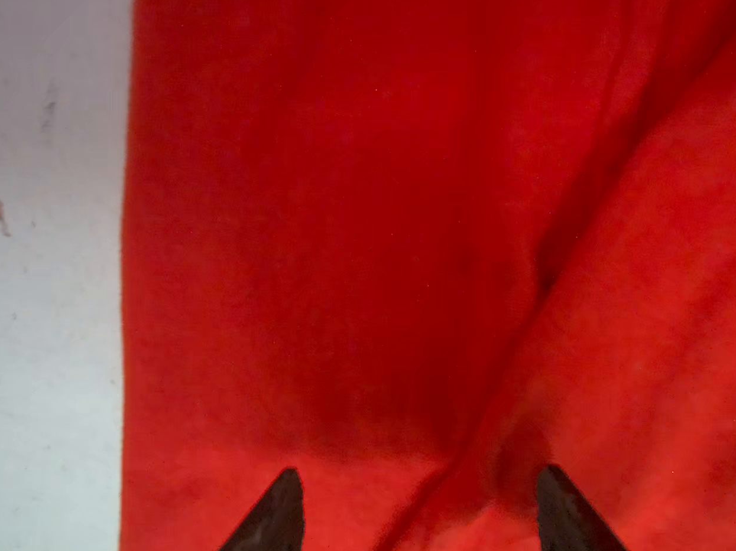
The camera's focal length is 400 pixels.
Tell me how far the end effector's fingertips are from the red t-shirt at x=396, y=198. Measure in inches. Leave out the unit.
2.7
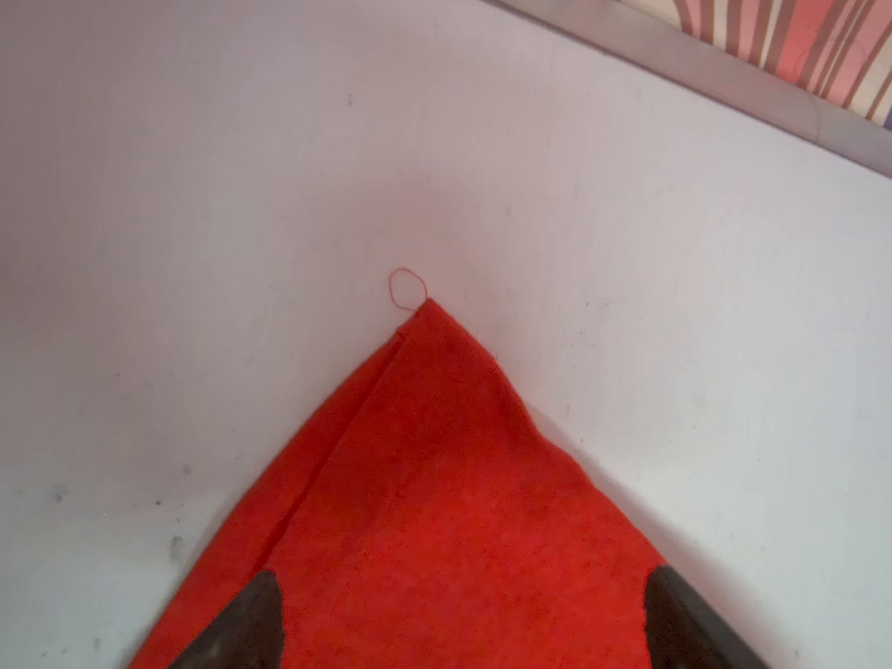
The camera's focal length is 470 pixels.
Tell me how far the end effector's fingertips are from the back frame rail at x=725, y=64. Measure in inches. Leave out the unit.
8.3
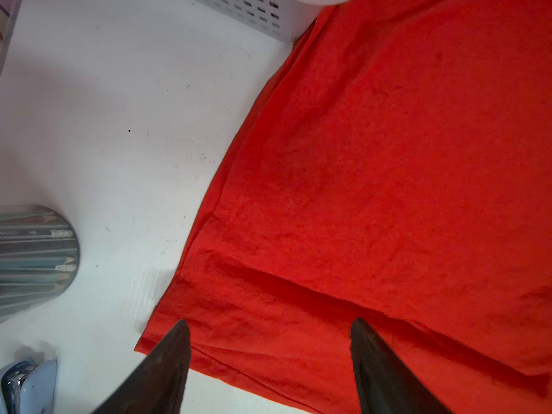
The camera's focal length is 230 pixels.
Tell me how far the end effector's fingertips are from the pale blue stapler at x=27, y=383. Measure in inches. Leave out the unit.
9.1
